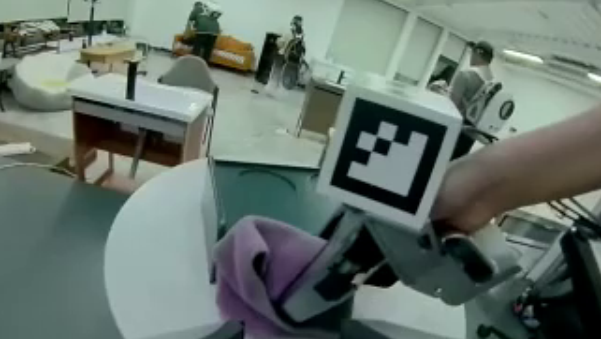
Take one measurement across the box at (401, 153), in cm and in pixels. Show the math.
Actual size ≈ 6.4 cm
Opposite edges: (333, 131), (445, 168)
Size in pixels = √((445 − 333)² + (168 − 131)²) = 118 px
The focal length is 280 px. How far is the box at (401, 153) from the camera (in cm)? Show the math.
Depth = focal length × actual size / size in pixels = 280 × 6.4 / 118 = 15.2 cm
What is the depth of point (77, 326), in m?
0.72
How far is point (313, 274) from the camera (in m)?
0.20
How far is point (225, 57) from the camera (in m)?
5.56
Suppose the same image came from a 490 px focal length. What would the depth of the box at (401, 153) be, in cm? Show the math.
Depth = focal length × actual size / size in pixels = 490 × 6.4 / 118 = 26.6 cm
